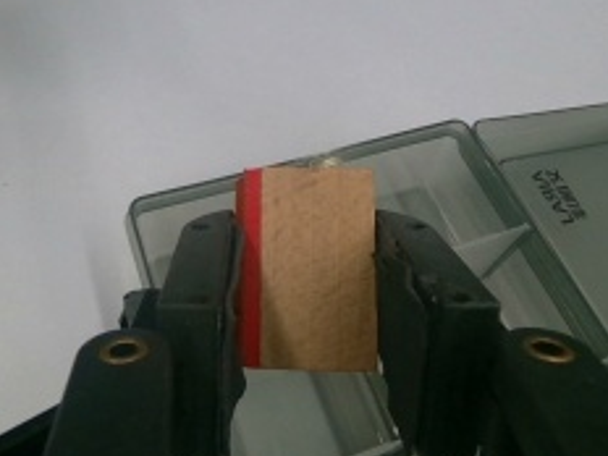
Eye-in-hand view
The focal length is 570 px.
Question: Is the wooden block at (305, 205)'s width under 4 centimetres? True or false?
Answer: true

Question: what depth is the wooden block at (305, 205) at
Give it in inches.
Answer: Roughly 3.3 inches from the viewpoint.

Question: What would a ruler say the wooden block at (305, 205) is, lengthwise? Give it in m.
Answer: Roughly 0.029 metres at its longest.

